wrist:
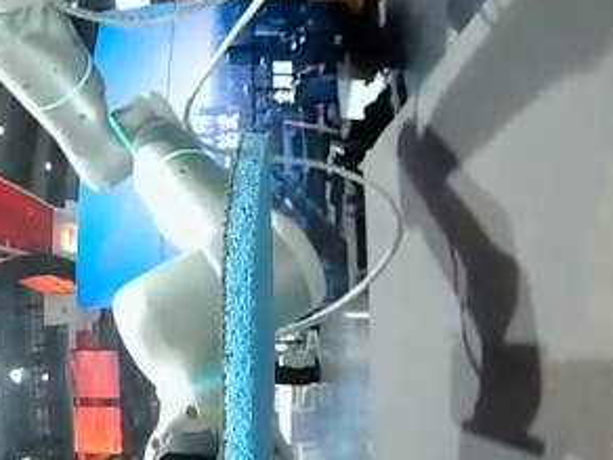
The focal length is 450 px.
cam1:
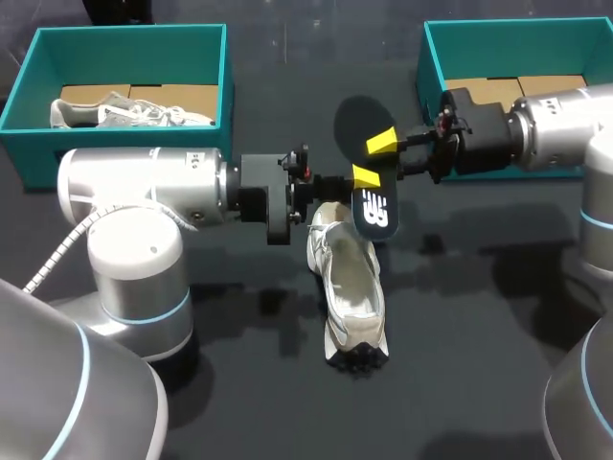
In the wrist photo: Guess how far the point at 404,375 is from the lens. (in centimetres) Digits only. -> 68.0
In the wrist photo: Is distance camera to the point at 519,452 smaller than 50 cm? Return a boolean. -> true
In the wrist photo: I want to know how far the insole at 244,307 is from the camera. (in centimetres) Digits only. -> 8.6
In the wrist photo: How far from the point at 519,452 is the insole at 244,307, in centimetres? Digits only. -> 38.7
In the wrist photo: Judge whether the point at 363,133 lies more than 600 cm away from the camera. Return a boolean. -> false
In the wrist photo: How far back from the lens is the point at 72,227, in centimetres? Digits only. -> 679.3
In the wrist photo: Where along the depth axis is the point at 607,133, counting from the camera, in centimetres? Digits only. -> 26.9
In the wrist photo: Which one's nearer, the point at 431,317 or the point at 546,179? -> point at 546,179
